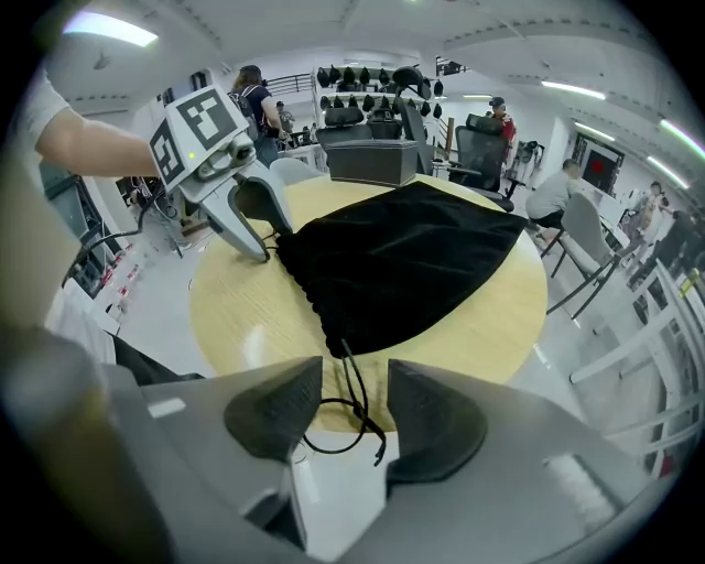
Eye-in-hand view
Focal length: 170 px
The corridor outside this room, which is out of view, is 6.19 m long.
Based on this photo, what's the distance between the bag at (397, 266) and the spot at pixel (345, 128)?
about 168.1 centimeters
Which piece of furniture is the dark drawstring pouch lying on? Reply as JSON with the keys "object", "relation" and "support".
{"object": "drawstring pouch", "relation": "on", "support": "table"}
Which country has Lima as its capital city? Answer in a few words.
Peru
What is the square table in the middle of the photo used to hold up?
The table is round, not square.
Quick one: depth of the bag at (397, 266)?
about 15.2 centimeters
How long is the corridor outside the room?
The corridor is 6.19 m long.
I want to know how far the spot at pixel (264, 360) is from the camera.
about 11.5 centimeters
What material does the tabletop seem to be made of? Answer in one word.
Wood
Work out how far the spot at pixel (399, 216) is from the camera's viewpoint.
about 22.7 centimeters
